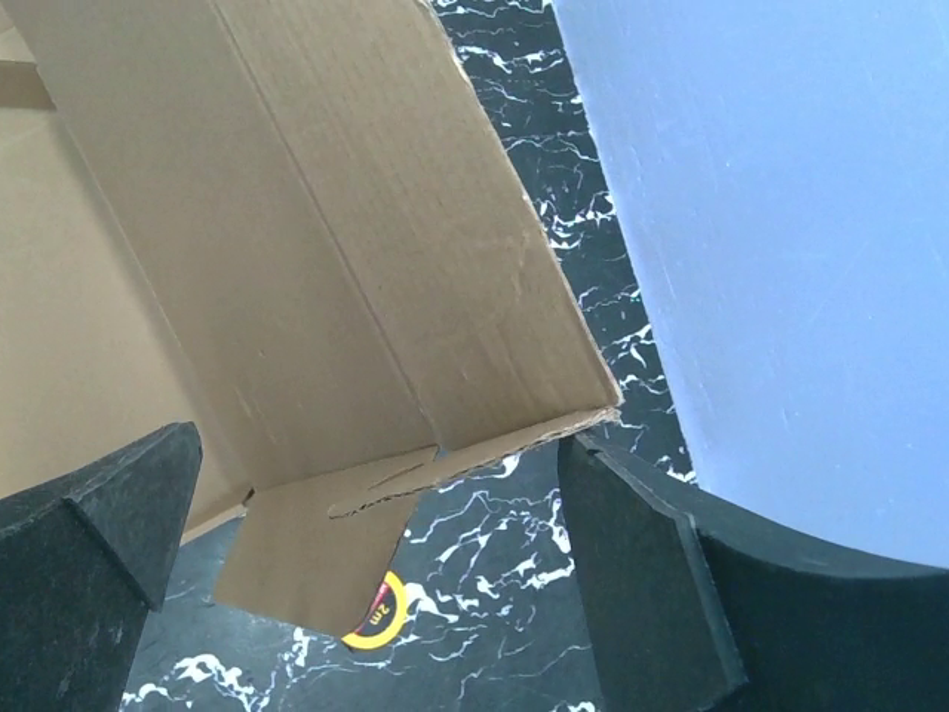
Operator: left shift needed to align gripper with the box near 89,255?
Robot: yes
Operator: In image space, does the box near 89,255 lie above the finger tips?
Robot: yes
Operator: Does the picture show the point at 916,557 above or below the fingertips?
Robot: below
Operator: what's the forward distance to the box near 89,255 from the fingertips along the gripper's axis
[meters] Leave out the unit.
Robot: 0.239
